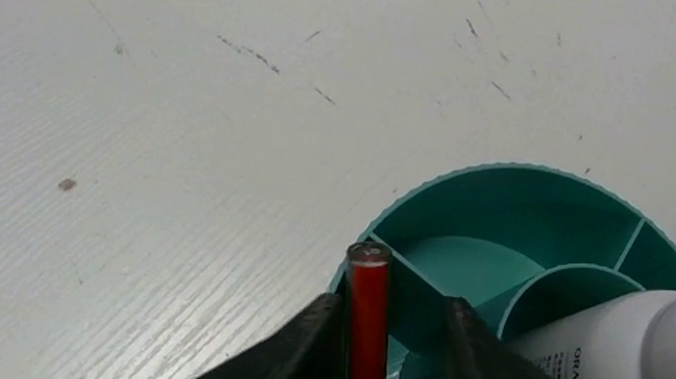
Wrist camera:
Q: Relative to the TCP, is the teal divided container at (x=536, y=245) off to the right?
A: Yes
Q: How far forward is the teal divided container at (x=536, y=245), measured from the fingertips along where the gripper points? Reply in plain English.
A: About 74 millimetres.
